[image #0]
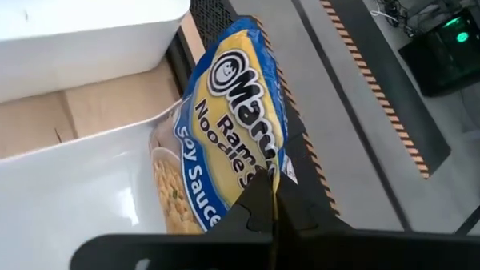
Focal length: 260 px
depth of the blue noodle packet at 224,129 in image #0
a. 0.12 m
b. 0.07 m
a.
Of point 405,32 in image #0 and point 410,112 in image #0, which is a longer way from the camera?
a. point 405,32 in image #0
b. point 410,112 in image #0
a.
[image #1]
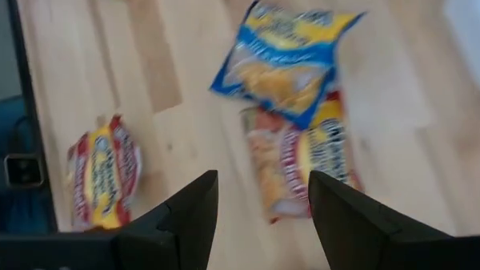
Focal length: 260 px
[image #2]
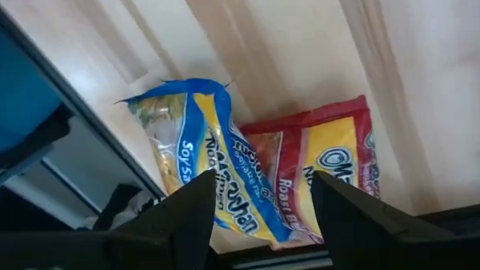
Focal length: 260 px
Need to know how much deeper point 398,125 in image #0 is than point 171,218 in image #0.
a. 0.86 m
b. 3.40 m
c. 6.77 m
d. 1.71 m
d.
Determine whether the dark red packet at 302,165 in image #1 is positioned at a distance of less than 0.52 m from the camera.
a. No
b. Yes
b.
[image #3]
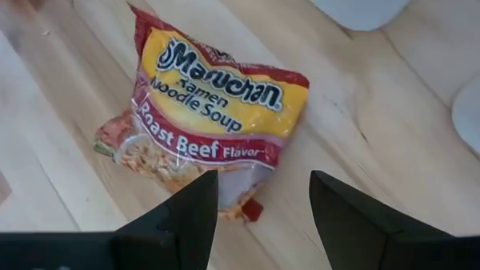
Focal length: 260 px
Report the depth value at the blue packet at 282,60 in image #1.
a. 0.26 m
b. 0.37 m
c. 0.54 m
a.
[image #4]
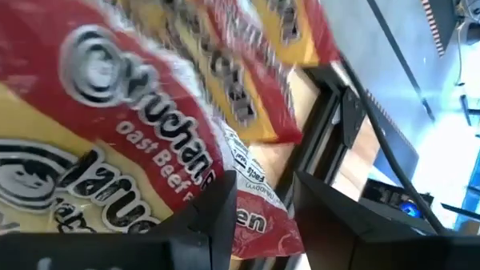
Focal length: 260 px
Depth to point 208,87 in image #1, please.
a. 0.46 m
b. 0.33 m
b.
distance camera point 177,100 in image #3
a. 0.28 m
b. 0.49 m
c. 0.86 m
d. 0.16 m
d.
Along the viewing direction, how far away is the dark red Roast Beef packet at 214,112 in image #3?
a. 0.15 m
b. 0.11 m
a.
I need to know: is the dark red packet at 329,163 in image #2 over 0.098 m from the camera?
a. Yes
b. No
a.
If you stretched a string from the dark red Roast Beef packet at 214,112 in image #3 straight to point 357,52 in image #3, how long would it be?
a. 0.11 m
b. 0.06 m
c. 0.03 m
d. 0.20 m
a.
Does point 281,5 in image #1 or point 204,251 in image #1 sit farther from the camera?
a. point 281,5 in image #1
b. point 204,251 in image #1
a.
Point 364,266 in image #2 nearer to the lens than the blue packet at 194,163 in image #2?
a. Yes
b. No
a.
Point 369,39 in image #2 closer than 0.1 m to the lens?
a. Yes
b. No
b.
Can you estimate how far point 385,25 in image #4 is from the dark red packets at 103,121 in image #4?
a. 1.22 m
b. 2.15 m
b.
